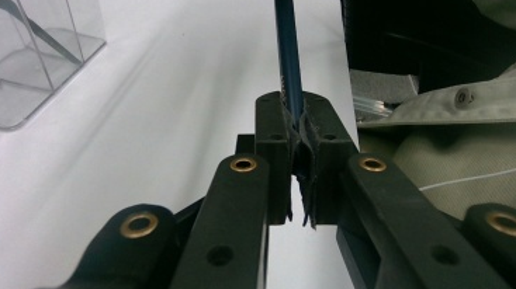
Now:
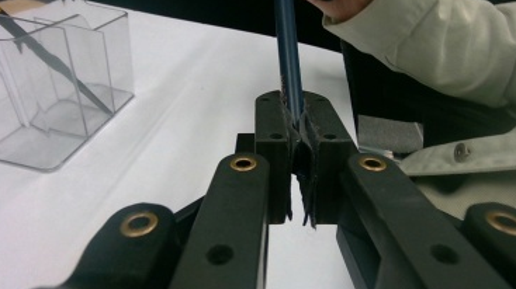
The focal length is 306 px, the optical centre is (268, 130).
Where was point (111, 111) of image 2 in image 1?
[80, 61]
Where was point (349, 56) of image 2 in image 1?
out of view
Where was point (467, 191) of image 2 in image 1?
[465, 146]
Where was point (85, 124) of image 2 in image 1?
[48, 76]
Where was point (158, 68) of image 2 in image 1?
[132, 11]
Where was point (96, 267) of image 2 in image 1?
on the gripper
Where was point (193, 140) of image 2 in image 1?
[174, 93]
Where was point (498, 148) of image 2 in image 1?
[505, 97]
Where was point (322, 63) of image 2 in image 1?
[316, 6]
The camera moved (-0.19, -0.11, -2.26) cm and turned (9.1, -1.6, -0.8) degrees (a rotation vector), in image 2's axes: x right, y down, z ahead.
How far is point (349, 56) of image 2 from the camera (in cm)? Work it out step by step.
Same point in image 1: out of view, so can't triangulate
Estimated depth ≈ 48.3 cm
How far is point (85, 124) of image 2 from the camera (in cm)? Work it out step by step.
Same point in image 1: (48, 76)
Lens distortion: small
Corrected for the turn = (48, 76) rotated by (-9.1, 1.6, 0.8) degrees = (64, 123)
Shift in x = 64 − 85 = -21 px
Pixels from centre = 64 − 268 = -204 px
Depth = (focal length × move right − pixels from centre × move ahead) / shift = (306 × (-0.19) − (-204) × (-2.26)) / (-21) = (-58.14 − 461.04) / (-21) = -519.18 / (-21) = 24.7 cm
